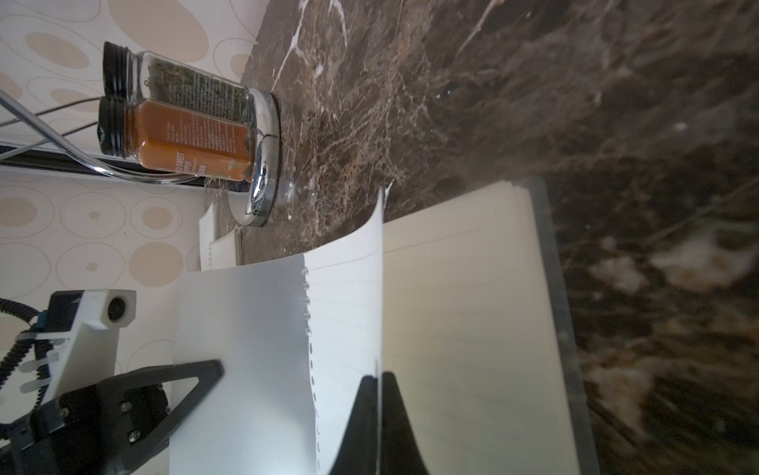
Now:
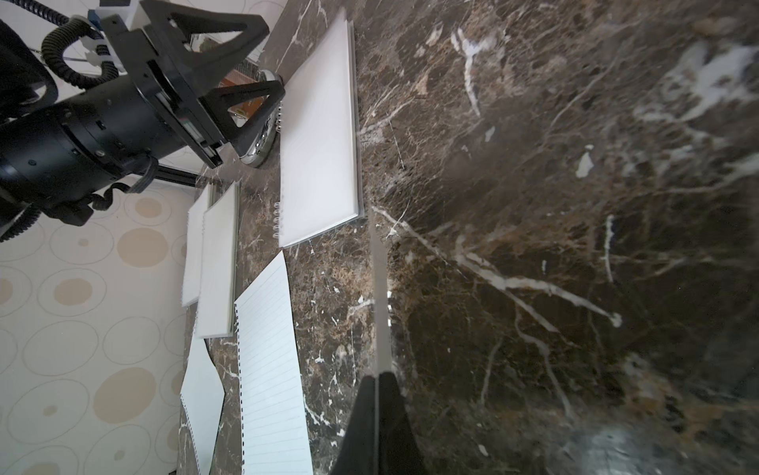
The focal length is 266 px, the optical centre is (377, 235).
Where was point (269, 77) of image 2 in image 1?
[261, 108]
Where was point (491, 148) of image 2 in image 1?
out of view
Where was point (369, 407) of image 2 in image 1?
on the gripper
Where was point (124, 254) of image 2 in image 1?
[136, 275]
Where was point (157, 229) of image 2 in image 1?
[168, 242]
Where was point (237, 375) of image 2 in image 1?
out of view
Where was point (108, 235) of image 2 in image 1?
[116, 256]
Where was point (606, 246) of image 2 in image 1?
out of view
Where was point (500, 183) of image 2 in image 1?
out of view
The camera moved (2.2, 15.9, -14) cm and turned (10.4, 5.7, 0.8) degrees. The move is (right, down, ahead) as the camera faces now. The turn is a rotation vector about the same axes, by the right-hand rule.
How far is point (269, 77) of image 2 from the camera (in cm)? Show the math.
Same point in image 1: (261, 108)
Lens distortion: small, but non-square pixels can throw off triangulation
Depth: about 41.0 cm
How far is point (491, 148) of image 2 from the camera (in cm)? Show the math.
Same point in image 1: out of view, so can't triangulate
Depth: about 16.2 cm
